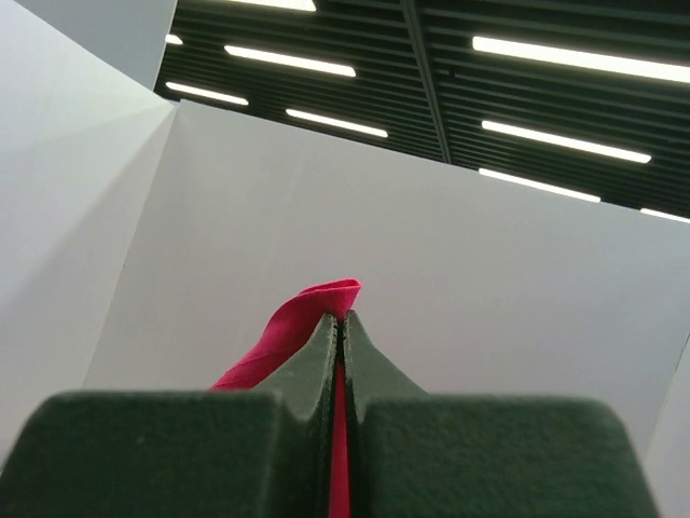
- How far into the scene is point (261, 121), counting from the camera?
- 1.02 meters
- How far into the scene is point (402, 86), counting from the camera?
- 3.17 meters
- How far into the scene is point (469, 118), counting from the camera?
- 3.29 meters
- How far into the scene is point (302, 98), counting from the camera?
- 3.93 meters
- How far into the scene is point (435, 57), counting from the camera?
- 2.73 meters
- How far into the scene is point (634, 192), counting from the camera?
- 3.48 meters
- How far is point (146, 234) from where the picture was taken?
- 1.09 meters
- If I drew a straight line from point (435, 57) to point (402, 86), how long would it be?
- 0.47 meters
